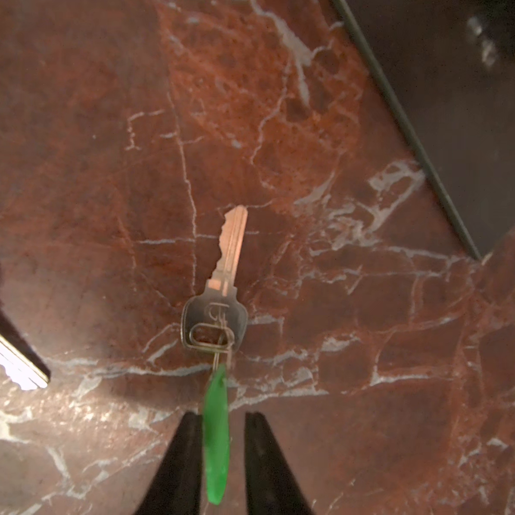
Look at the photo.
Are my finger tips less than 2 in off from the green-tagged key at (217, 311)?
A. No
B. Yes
B
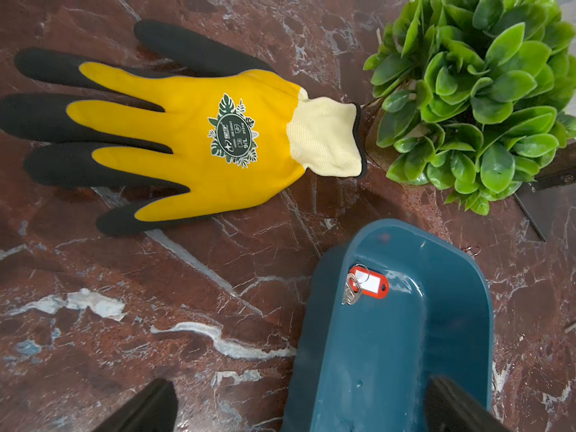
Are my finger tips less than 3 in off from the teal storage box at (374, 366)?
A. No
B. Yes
A
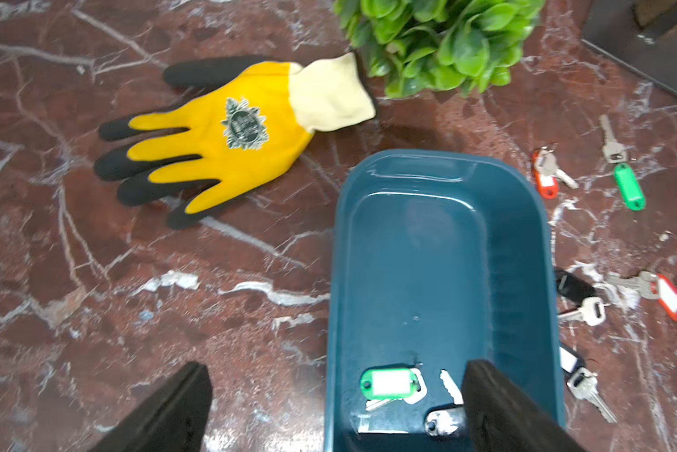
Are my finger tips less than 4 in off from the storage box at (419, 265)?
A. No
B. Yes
A
